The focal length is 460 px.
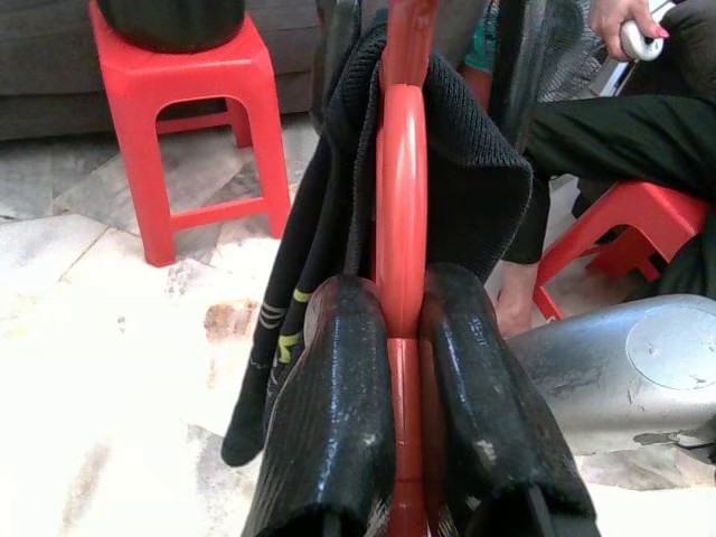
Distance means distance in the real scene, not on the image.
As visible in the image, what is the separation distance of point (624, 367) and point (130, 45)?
0.876 meters

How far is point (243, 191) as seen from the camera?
1.175m

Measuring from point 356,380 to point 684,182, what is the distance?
0.922 meters

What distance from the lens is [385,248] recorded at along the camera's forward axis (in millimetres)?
85

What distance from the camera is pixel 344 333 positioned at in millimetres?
70

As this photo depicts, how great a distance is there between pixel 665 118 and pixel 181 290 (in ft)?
3.185

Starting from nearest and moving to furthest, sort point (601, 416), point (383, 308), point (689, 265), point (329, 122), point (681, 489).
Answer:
1. point (383, 308)
2. point (329, 122)
3. point (601, 416)
4. point (689, 265)
5. point (681, 489)

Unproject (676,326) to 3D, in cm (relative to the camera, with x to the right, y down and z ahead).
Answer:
(18.4, 3.4, 26.2)

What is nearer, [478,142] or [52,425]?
[478,142]

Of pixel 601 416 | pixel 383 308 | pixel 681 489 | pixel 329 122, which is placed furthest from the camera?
pixel 681 489

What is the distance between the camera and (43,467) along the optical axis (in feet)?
2.424

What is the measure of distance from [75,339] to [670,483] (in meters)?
1.224

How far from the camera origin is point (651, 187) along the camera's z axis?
79.4 cm

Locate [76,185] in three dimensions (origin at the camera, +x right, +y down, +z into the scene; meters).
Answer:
(-0.677, -0.197, 1.068)

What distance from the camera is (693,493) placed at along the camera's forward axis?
911 mm

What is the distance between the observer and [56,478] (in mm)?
732

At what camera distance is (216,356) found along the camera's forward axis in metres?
0.902

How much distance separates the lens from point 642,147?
0.762 meters

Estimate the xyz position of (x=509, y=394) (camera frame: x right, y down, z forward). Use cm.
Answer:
(2.0, 1.7, 6.1)

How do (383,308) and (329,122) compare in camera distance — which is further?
(329,122)

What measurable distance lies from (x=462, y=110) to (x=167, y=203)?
90.8 centimetres

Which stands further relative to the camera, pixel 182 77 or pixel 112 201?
pixel 112 201

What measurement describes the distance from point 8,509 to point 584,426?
0.851m
